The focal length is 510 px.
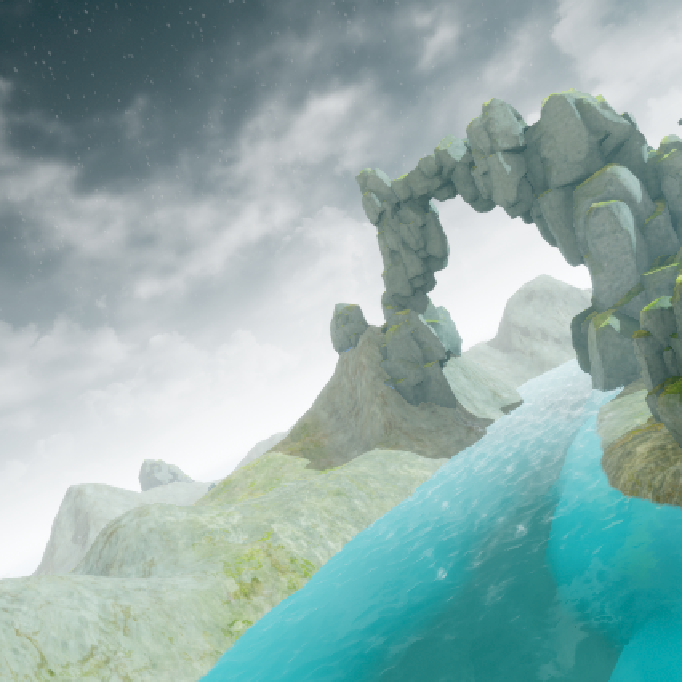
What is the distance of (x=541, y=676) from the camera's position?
24328 millimetres

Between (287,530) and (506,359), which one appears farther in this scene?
(506,359)

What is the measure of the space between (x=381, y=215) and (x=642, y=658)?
164 feet

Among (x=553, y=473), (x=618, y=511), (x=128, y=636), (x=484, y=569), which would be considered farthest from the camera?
(x=553, y=473)

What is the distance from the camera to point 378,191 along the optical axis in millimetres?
58563

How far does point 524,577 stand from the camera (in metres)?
31.0

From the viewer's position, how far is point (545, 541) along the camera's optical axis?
3403 centimetres

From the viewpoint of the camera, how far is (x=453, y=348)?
60334 millimetres

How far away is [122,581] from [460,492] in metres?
24.7

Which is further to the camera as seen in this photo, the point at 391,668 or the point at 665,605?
the point at 391,668

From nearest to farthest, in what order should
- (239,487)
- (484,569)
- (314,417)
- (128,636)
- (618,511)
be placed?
1. (618,511)
2. (128,636)
3. (484,569)
4. (239,487)
5. (314,417)

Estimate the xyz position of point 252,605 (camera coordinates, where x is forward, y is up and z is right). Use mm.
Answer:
(27351, -15045, -5030)

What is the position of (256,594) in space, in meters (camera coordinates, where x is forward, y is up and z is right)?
(28.17, -14.80, -4.89)

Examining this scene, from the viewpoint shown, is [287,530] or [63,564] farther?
[63,564]

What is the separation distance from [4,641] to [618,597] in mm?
25935

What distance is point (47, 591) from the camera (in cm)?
2363

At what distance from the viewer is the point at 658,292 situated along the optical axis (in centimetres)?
4122

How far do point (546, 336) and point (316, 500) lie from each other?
53.7 m

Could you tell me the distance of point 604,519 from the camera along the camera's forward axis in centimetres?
2264

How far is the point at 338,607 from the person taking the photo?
27793mm

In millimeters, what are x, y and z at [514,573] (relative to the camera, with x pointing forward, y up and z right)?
(32311, -15321, 11334)

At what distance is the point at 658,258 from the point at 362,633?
38.1 metres

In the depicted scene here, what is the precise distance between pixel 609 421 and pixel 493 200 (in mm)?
26308
